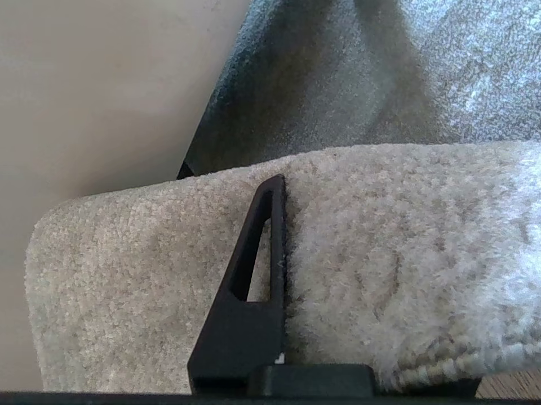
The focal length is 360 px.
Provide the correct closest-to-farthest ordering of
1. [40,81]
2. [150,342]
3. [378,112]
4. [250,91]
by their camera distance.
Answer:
[150,342] < [40,81] < [378,112] < [250,91]

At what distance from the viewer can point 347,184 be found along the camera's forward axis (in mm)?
123

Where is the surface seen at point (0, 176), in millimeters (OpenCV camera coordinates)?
(-179, -17, 246)

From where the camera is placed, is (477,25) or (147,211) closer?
(147,211)

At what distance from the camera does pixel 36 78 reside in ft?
0.68

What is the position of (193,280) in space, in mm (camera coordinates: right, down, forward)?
(-31, 32, 147)

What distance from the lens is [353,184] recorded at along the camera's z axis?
0.400 feet

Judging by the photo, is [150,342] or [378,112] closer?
[150,342]

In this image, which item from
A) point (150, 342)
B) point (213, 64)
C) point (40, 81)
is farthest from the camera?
point (213, 64)

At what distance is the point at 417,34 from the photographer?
1.079 ft

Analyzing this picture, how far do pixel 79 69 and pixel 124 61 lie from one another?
2.6 centimetres

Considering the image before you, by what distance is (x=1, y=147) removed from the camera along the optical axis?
23.0 cm

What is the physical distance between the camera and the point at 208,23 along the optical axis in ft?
0.77

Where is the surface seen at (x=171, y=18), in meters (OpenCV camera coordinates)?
(-0.060, -0.111, 0.220)

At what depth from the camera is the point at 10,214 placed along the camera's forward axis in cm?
27.3

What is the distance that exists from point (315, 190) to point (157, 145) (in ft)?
0.69

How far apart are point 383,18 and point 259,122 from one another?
233 mm

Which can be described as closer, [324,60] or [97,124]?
[97,124]

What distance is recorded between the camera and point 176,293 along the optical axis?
150mm

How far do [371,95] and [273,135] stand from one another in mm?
175

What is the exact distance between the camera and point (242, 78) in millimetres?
575

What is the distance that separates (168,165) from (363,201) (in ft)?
0.82

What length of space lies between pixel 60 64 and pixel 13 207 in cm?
12.3
